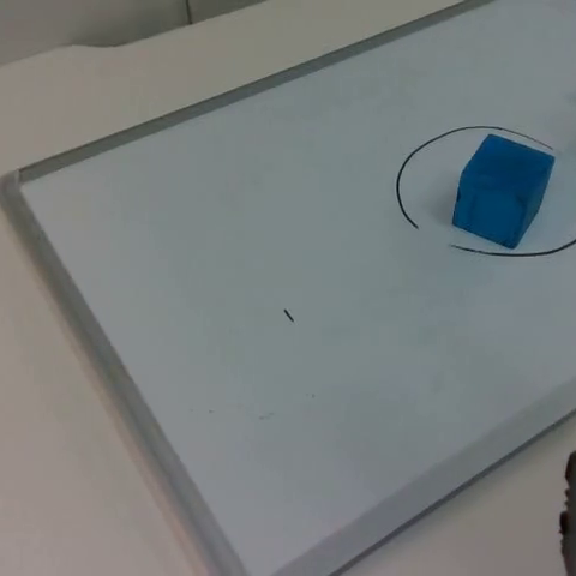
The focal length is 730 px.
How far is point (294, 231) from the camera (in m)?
0.53
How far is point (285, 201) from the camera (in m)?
0.55
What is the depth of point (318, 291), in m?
0.50
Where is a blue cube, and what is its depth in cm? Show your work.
Location: (504, 180)
Endpoints: (483, 237), (518, 143)
Size in the image = sqrt((518 - 483)^2 + (237 - 143)^2) = 100 px
True size: about 6.8 cm
Depth = focal length * true size / size in the image = 730 * 6.8 / 100 = 49.6 cm
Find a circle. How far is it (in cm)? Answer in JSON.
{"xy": [430, 173], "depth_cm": 57.2}
